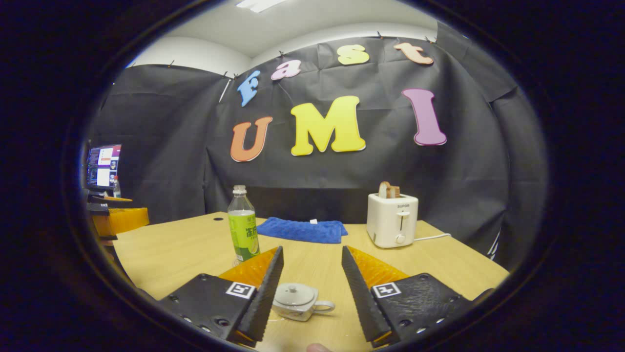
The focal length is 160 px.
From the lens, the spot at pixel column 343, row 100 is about 682 mm away.
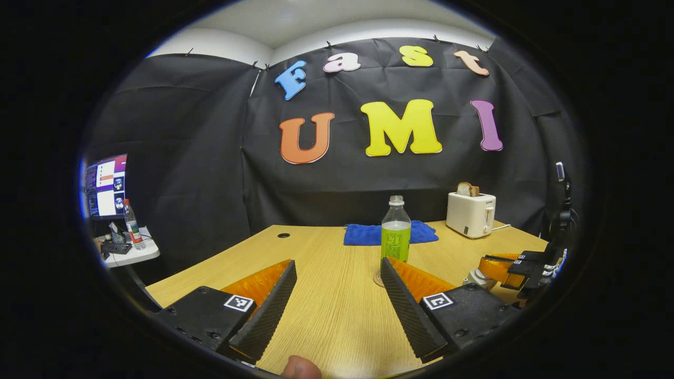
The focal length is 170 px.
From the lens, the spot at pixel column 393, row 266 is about 122 mm away.
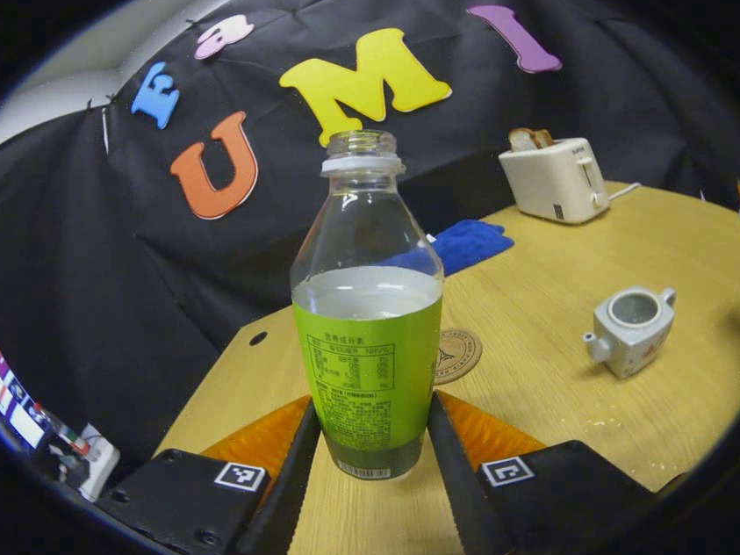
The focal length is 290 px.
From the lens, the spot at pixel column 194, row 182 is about 601 mm away.
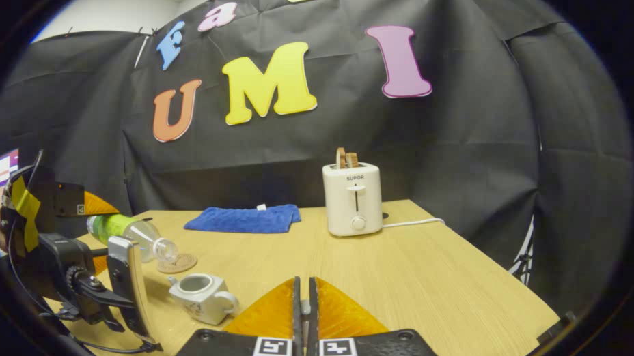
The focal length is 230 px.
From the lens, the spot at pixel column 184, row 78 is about 892 mm away.
